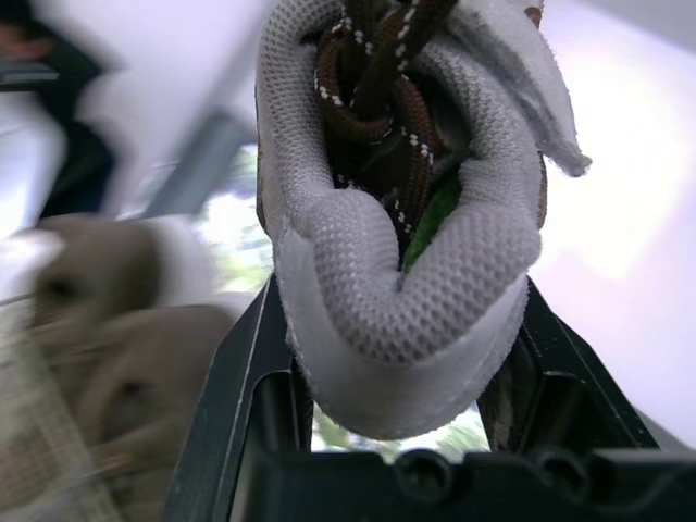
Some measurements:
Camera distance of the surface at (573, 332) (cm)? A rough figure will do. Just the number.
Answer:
7
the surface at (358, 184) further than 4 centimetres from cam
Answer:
yes
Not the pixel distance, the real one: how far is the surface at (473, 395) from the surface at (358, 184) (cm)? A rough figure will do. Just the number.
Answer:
4
